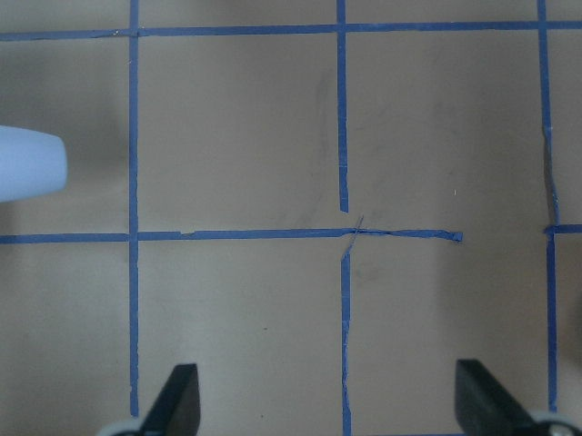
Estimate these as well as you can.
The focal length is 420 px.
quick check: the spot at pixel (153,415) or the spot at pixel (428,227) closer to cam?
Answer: The spot at pixel (153,415).
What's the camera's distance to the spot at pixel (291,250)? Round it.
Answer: 49 centimeters.
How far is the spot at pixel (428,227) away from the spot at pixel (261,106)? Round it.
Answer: 24 centimeters.
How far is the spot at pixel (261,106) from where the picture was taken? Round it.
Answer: 49 centimeters.
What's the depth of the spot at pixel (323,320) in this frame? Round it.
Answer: 48 centimeters.
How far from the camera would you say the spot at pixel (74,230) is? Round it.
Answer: 49 centimeters.
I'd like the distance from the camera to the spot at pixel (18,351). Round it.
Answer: 48 centimeters.
